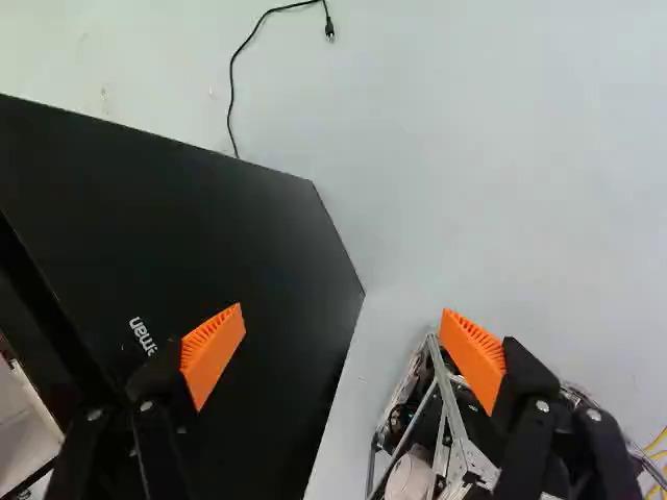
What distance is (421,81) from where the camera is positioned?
774mm

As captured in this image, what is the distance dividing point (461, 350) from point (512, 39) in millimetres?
983

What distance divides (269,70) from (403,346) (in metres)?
1.11

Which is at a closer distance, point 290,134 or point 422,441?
point 422,441

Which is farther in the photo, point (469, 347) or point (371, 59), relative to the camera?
point (371, 59)

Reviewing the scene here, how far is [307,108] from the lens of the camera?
86.0cm

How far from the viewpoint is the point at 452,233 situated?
2.750 feet

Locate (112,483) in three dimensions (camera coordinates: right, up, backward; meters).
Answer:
(-0.091, -0.088, -0.093)

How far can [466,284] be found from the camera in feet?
2.82

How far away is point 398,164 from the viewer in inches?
32.84

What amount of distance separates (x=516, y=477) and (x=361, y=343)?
946 millimetres

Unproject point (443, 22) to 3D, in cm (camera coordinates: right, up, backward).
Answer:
(29.9, 71.7, -72.9)

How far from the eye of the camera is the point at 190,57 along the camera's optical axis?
0.90m

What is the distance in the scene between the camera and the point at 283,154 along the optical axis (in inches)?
35.77

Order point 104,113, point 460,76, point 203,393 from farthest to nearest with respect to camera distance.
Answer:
point 104,113
point 460,76
point 203,393

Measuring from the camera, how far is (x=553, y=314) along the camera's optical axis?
81.4cm

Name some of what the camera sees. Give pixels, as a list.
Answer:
- door (251, 240)

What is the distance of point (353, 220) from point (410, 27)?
2.010ft
